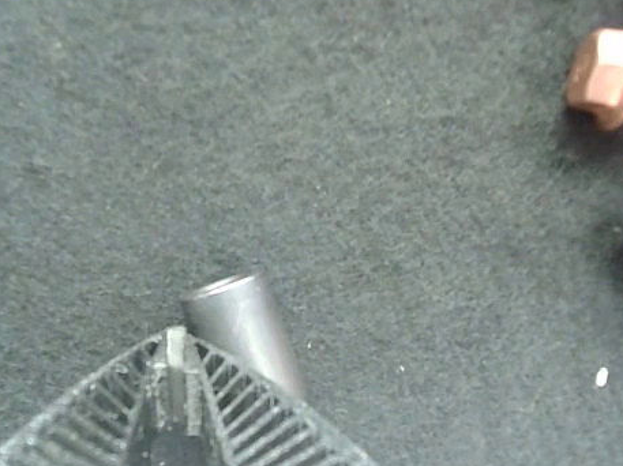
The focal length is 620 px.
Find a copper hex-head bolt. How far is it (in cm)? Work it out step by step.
Position in the image: (611, 75)
Edge pixels: (608, 130), (615, 29)
Size in pixels = sqrt((615 - 608)^2 + (130 - 29)^2) = 101 px
Physical size ≈ 2.0 cm
Distance = focal length * physical size / size in pixels = 620 * 2.0 / 101 = 12.3 cm
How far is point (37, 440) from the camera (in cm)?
9.4
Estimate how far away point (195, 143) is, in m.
0.13
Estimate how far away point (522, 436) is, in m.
0.14
